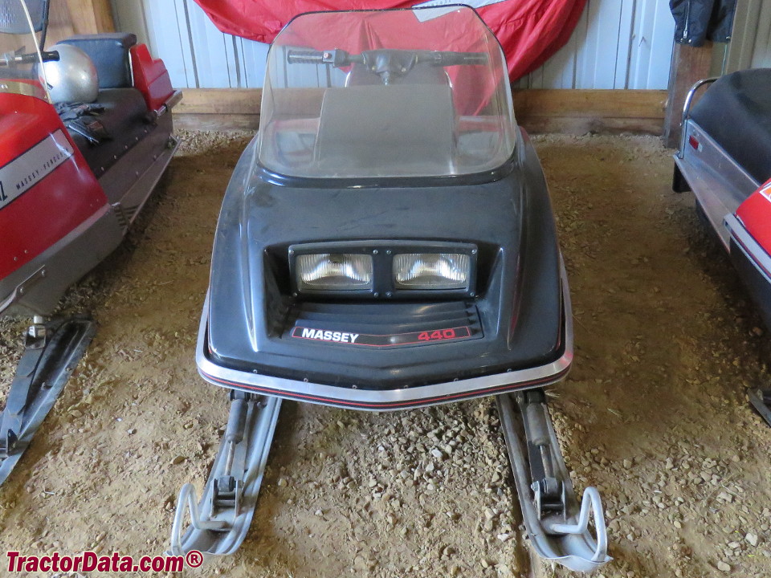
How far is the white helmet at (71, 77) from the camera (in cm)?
332.4
